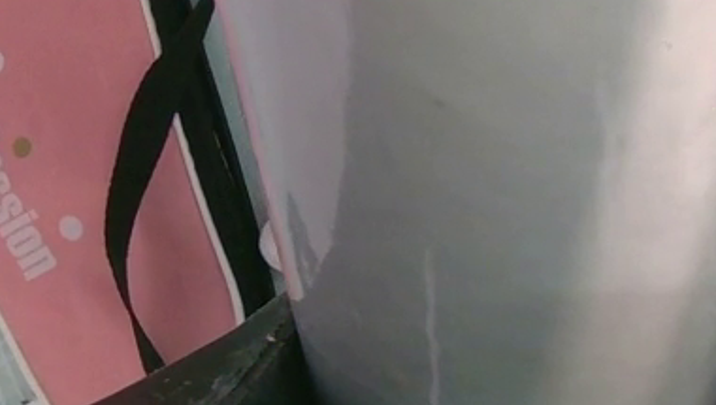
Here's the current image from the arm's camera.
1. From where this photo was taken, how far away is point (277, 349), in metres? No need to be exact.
0.11 metres
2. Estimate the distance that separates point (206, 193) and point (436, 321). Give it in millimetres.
276 millimetres
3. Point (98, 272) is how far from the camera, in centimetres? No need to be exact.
36 centimetres
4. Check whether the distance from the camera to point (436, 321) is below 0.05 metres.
no
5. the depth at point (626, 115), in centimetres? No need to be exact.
6 centimetres
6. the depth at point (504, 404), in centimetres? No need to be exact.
9 centimetres
